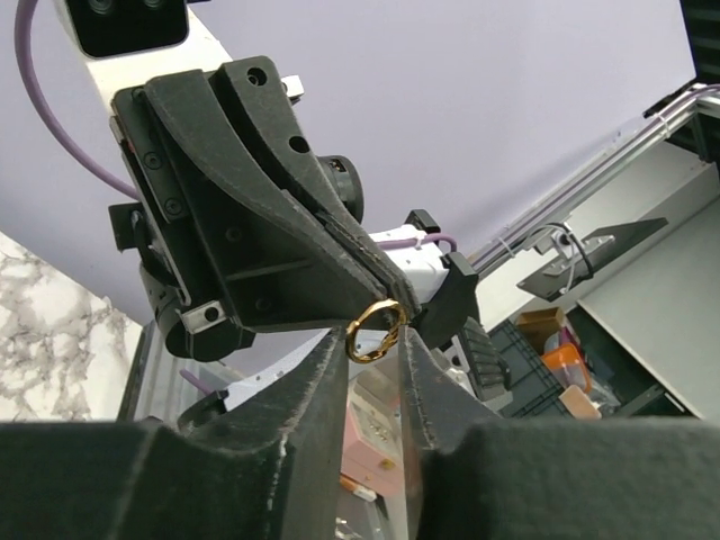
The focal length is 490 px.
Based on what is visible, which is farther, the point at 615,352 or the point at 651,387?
the point at 615,352

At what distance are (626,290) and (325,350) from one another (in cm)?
344.6

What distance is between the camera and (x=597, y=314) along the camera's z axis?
3082 millimetres

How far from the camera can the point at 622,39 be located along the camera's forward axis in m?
0.727

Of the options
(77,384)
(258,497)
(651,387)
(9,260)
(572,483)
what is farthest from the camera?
(651,387)

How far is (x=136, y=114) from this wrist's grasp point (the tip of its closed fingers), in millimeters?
122

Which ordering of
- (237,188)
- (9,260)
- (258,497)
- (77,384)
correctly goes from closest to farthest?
(258,497) → (237,188) → (77,384) → (9,260)

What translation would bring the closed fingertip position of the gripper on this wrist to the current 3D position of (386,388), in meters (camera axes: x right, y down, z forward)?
(0.059, 0.252, 0.965)

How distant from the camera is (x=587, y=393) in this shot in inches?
104.25

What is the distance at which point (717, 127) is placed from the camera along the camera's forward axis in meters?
2.814

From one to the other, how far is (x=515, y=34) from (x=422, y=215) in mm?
385

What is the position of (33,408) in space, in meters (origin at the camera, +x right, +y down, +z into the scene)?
(-0.333, 0.142, 0.518)

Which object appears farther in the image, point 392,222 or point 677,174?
point 677,174

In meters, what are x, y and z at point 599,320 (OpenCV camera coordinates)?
(1.563, 0.327, 3.059)

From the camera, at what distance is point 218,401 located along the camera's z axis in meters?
0.529

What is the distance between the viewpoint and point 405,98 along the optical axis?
0.714 meters

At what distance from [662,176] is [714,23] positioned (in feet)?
3.152

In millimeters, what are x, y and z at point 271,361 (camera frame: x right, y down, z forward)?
(-159, 168, 903)

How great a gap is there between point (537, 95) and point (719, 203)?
3.171m

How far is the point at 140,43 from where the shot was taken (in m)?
0.199

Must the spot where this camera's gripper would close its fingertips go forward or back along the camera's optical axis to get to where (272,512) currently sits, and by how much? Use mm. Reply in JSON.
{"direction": "back", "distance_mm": 88}

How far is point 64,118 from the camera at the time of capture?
64.1 centimetres

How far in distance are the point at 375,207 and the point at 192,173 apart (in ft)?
2.019

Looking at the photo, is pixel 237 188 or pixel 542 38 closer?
pixel 237 188

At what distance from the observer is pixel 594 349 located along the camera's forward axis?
2.983 meters

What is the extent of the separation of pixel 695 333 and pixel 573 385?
36.08 inches

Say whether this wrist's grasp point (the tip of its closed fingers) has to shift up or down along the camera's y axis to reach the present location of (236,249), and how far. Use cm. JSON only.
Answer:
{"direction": "up", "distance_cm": 2.9}
